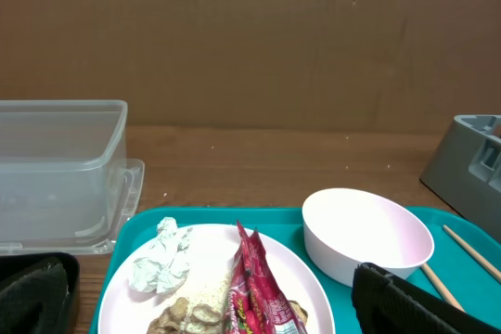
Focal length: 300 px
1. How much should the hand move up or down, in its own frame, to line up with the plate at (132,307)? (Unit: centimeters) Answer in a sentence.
The up/down move of the end effector in its own frame that lines it up with the plate at (132,307) is 14.5 centimeters down.
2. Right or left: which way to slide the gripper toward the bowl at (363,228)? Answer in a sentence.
In this image, the bowl at (363,228) sits on the gripper's right.
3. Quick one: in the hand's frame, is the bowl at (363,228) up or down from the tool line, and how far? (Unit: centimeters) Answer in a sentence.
The up/down move of the end effector in its own frame that lines it up with the bowl at (363,228) is 14.1 centimeters down.
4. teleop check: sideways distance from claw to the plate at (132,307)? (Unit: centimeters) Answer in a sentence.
The side-to-side move that centers the gripper on the plate at (132,307) is 6.5 centimeters left.
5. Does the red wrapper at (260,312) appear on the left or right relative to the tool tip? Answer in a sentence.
In this image, the red wrapper at (260,312) sits on the gripper's right.
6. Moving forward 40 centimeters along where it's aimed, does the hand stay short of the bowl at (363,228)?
No
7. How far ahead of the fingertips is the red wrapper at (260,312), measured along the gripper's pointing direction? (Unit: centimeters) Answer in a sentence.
Along the gripper's pointing direction, the red wrapper at (260,312) lies ahead of the fingertips by 8.0 centimeters.
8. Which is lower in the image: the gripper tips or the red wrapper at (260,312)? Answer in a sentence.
In the image, the red wrapper at (260,312) appears lower than the gripper tips.
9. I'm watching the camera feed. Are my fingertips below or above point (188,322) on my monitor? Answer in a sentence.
The fingertips appear above point (188,322) in the picture.
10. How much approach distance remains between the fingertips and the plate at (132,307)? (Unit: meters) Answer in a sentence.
The forward distance from the fingertips along the approach axis to the plate at (132,307) is 0.105 meters.
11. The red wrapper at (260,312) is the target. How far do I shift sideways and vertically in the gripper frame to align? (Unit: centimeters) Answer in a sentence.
In gripper coordinates, pointing the fingers straight at the red wrapper at (260,312) calls for a shift of 3.7 centimeters right and 12.0 centimeters down.
